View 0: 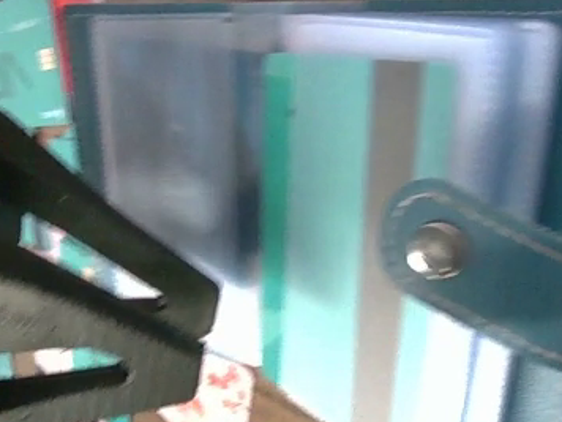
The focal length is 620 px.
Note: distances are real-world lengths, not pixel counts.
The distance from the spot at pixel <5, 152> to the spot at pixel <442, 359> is 11.1 centimeters.
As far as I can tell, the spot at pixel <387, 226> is 10.7 centimeters from the camera.
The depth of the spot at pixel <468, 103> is 10.9 centimeters.
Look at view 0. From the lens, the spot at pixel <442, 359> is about 12.0 centimeters away.
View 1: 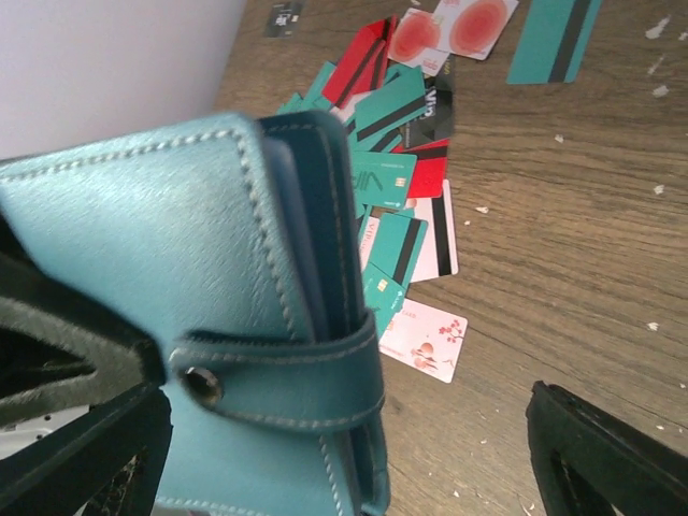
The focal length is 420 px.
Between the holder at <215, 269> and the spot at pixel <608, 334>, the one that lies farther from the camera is the spot at pixel <608, 334>.
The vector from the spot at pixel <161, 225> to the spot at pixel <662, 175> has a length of 30.2 centimeters.
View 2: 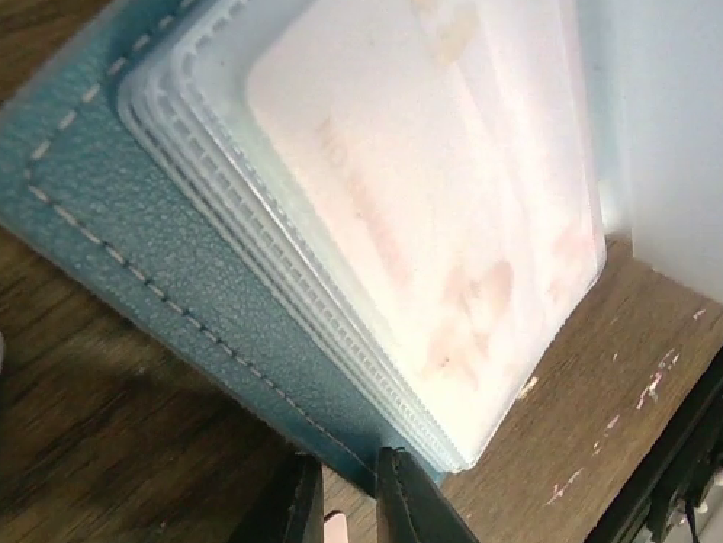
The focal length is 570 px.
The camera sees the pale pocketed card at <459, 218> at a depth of 7.8 centimeters.
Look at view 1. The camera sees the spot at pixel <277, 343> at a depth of 8.5 centimeters.
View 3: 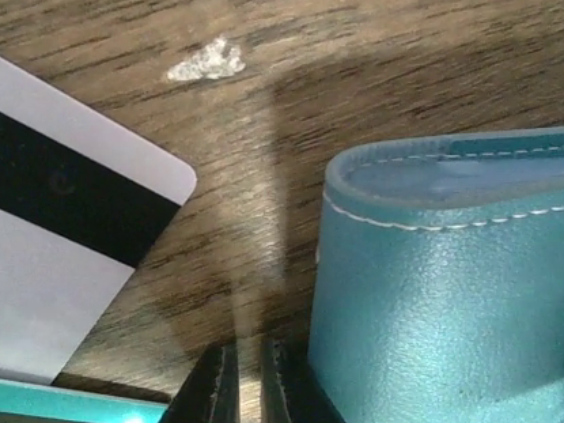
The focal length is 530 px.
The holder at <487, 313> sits 7.7 centimeters from the camera.
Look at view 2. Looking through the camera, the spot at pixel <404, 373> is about 8.2 centimeters away.
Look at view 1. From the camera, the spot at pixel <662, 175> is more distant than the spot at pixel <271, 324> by 17.8 centimeters.
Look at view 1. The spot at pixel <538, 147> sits 31.8 centimeters from the camera.
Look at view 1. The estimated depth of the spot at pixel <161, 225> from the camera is 8.1 centimeters.
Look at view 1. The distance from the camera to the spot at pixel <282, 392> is 8.7 centimeters.
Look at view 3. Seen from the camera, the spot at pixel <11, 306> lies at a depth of 7.8 centimeters.
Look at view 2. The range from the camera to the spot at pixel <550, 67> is 8.2 centimeters.
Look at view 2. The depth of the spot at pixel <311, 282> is 6.5 centimeters.
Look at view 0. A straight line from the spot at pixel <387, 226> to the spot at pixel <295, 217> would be 4.4 centimeters long.
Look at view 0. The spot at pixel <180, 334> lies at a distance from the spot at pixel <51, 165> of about 5.6 centimeters.
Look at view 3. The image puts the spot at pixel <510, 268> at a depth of 7.4 centimeters.
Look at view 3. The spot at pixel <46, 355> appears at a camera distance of 8.4 centimeters.
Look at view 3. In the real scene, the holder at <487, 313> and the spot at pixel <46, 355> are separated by 6.7 centimeters, point to point.
